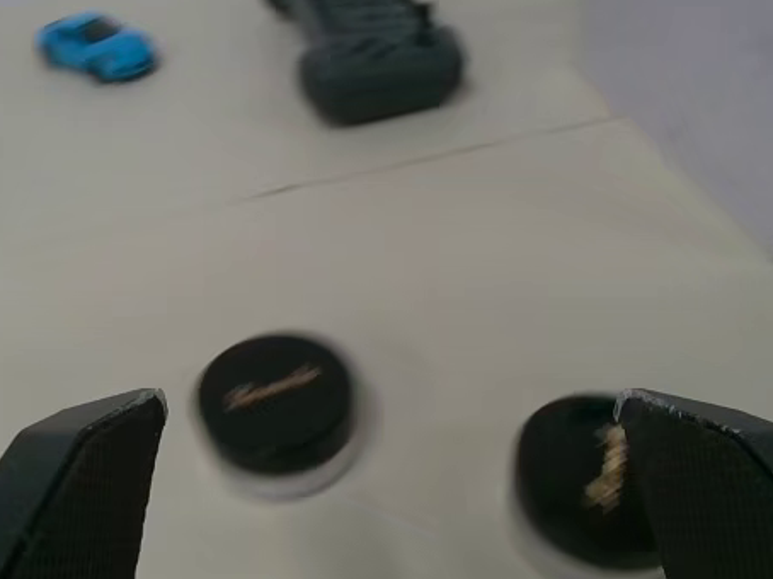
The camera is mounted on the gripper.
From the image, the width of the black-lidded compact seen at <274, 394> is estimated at 5.0 centimetres.
